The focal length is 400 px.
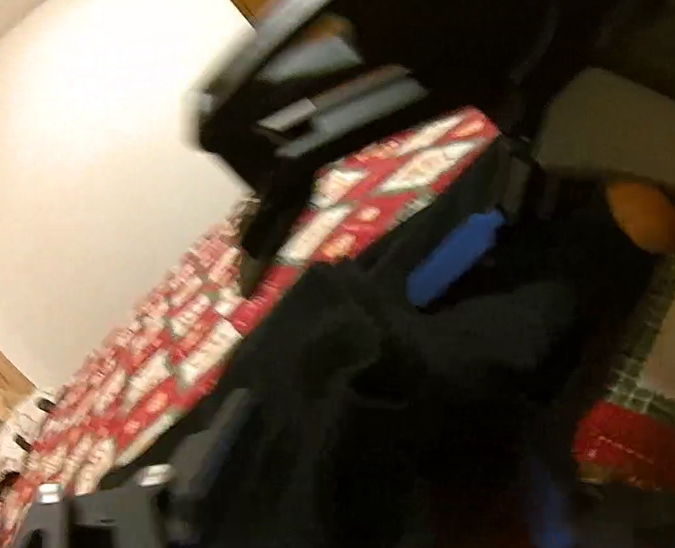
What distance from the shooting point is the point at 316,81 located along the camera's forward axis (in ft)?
0.28

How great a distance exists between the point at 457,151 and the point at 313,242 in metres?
0.17

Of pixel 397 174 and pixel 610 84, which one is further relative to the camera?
pixel 397 174

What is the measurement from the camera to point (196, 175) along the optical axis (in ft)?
7.57

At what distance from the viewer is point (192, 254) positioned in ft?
4.16

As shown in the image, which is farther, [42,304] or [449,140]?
[42,304]

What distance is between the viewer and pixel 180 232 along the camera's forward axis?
7.532 ft

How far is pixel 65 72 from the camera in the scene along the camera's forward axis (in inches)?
72.98

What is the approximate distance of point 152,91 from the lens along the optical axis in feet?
7.01

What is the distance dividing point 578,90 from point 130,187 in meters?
2.50

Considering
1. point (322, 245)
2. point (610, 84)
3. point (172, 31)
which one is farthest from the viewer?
point (172, 31)

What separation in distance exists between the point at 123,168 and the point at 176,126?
1.375 feet

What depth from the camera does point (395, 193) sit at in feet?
1.19

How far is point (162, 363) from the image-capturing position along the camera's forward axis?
0.47m

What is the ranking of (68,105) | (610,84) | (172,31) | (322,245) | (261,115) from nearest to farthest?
(610,84)
(261,115)
(322,245)
(68,105)
(172,31)

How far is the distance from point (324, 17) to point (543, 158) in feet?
0.18

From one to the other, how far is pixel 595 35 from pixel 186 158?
251.5cm

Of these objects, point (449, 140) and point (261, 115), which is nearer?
point (261, 115)

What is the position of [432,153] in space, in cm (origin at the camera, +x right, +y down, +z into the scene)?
(9.9, -12.8, 39.7)

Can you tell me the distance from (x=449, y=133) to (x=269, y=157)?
0.38 metres

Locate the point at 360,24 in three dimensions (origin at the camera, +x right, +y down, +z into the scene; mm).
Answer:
(4, -52, 71)

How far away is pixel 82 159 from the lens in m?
1.99

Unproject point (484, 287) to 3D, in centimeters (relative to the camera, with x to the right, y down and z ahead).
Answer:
(6.4, 0.6, 16.6)
